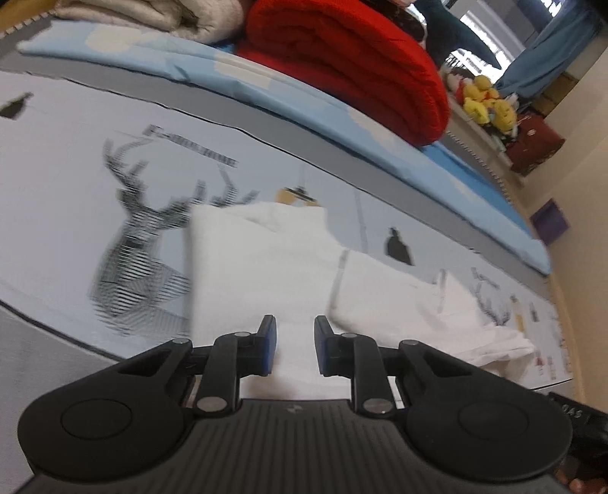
Measured from the camera, the spot at (497, 231) is 692 mm away.
Of the white garment @ (281, 274) and the red folded blanket @ (350, 65), the shallower in depth is the white garment.
The spot at (231, 354) has a depth from the camera of 87 mm.
The light blue cover @ (228, 76) sits 417 mm from the camera.
The depth of the spot at (478, 151) is 1185 mm.
In this image, the depth of the spot at (419, 64) is roughly 492 mm.
The spot at (180, 204) is at a depth of 270 mm.
The spot at (265, 242) sits 290 mm from the camera.
